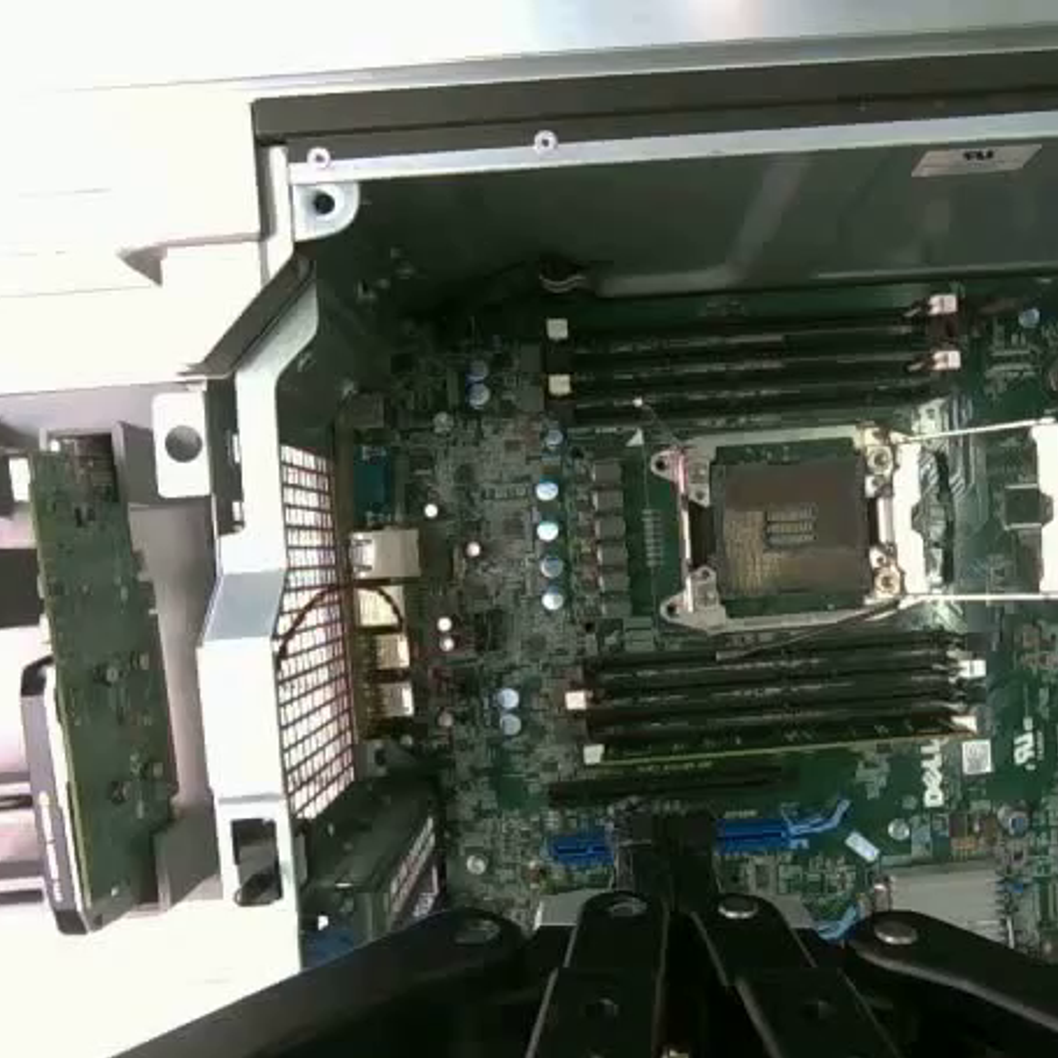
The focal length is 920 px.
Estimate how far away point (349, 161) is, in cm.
19.8
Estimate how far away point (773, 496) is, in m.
0.349
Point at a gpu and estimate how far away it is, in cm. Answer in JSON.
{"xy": [101, 654], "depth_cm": 30.6}
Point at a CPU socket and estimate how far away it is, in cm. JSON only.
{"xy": [791, 524], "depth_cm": 35.0}
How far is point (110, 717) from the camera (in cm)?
30.8
